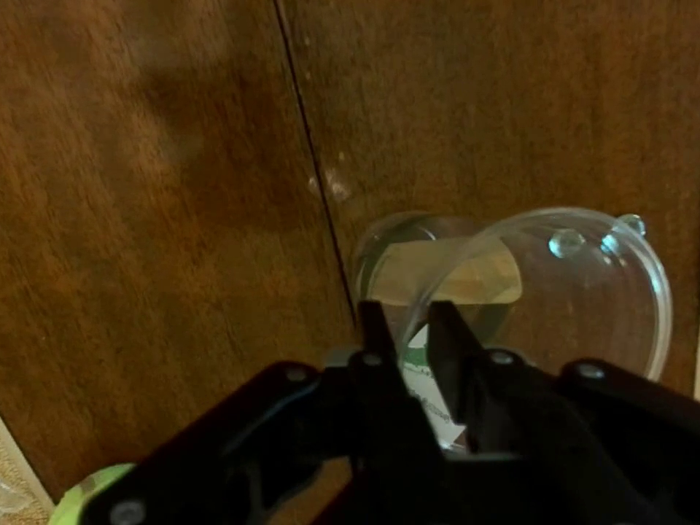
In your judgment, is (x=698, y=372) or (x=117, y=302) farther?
(x=698, y=372)

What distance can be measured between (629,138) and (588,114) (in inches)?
1.09

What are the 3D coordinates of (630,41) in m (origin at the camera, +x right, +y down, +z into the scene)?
(0.131, -0.104, 0.262)

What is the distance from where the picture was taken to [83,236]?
0.732 ft

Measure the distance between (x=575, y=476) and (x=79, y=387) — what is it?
22.7 cm

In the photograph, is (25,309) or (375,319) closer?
(375,319)

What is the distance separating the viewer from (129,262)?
0.231m

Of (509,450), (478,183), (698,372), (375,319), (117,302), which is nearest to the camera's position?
(509,450)

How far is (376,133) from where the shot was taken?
0.244 metres

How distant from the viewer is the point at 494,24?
24.3 cm

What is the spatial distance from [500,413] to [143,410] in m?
0.198

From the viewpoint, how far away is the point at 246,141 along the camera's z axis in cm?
23.0

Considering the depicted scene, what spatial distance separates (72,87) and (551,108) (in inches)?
8.38

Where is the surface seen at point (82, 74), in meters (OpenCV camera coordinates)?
(-0.106, -0.075, 0.206)

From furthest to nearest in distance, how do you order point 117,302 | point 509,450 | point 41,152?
point 117,302 → point 41,152 → point 509,450

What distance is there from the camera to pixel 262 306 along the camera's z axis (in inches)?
9.99

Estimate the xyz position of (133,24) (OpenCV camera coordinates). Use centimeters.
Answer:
(-8.5, -9.4, 20.5)

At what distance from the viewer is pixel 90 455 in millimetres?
253

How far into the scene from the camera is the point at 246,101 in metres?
0.225

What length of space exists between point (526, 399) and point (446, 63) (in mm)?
179

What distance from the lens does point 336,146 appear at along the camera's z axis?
24.1 centimetres

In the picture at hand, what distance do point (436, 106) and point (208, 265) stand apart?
12.6 centimetres
